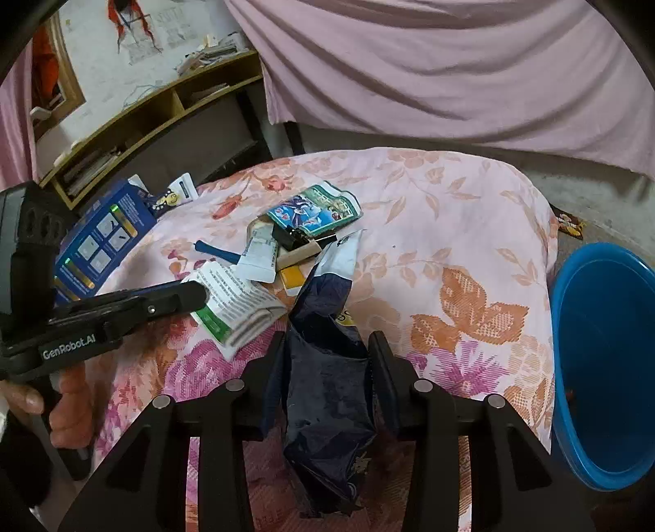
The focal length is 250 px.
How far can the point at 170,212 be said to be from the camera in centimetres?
28.0

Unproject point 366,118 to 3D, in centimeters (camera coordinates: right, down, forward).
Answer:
(15.9, -59.1, 83.0)

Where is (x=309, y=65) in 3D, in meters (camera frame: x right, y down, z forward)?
(-0.059, -0.808, 0.736)

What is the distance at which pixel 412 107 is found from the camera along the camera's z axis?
0.716 m

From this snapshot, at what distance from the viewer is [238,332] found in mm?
131

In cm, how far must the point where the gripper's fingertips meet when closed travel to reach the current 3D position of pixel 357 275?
4.8

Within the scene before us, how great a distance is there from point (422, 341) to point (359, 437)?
0.057m

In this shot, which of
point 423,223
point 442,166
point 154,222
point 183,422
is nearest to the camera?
point 183,422

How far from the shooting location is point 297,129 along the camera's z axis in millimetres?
1149

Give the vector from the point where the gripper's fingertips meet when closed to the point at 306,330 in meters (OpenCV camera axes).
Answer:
(-0.009, -0.011, -0.022)

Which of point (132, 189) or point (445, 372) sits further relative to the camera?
point (132, 189)

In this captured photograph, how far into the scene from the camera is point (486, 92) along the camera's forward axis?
53.6 centimetres

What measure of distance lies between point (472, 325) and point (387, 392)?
6.5cm

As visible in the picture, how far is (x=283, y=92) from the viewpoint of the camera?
88.8cm

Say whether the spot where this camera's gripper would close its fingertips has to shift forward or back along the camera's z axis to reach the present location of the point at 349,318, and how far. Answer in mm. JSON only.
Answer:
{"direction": "back", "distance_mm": 18}

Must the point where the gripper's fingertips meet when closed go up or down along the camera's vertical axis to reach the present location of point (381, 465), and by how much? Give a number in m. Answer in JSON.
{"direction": "down", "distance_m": 0.044}

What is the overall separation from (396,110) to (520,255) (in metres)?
0.869

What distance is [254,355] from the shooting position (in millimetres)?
126

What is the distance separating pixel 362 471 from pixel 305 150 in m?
1.414

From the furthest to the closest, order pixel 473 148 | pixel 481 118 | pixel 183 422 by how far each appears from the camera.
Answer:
pixel 473 148 → pixel 481 118 → pixel 183 422

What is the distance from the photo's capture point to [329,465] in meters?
0.069

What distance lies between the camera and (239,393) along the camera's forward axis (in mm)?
69

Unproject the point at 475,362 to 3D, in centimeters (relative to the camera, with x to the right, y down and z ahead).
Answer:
(7.0, 4.2, 9.7)

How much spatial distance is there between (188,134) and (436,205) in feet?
4.215

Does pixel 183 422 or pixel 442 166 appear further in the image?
pixel 442 166

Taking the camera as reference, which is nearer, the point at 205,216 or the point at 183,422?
the point at 183,422

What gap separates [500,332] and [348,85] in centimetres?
97.9
